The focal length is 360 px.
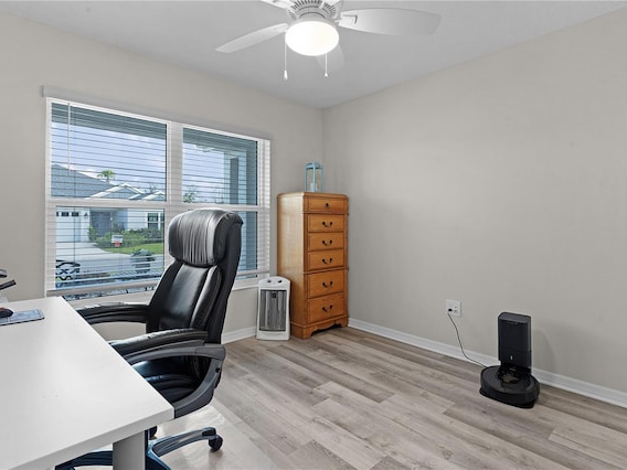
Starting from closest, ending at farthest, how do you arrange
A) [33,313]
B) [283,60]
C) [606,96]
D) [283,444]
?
[33,313]
[283,444]
[606,96]
[283,60]

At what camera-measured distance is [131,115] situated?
9.15 ft

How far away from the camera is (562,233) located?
2.45 m

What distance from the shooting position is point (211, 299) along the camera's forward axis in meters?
1.45

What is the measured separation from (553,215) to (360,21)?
1848mm

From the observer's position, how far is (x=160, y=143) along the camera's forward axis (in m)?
2.97

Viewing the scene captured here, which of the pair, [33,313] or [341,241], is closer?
[33,313]

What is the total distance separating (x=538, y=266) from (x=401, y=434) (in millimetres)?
1561

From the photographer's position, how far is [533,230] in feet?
8.45

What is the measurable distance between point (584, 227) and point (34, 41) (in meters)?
3.83

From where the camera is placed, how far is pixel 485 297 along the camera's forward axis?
2846 mm

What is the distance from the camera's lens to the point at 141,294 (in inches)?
113

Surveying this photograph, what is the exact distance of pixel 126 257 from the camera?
9.18ft

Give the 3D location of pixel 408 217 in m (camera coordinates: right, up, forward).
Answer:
(0.89, 0.16, 3.35)

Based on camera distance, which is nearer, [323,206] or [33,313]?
[33,313]

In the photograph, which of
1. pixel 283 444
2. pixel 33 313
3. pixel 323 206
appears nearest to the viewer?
pixel 33 313

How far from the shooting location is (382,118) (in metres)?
3.54

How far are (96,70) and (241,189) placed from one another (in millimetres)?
1468

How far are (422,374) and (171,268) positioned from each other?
1.94 meters

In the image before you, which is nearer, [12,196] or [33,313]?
[33,313]

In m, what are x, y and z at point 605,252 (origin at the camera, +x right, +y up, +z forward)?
(1.86, -0.11, 2.28)

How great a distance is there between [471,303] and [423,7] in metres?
2.17

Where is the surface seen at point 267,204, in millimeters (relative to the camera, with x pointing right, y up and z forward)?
(-470, 311, 3666)
